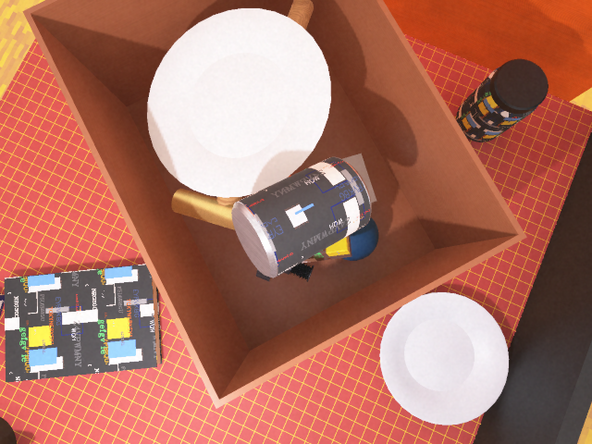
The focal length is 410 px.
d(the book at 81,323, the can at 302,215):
37.8 centimeters.
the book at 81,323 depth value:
54.3 centimeters.
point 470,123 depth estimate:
55.5 centimeters.
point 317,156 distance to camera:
58.8 centimeters.
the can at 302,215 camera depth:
34.0 centimeters.
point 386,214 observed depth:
57.8 centimeters.
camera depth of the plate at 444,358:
55.2 centimeters.
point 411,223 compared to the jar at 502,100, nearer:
The jar at 502,100.
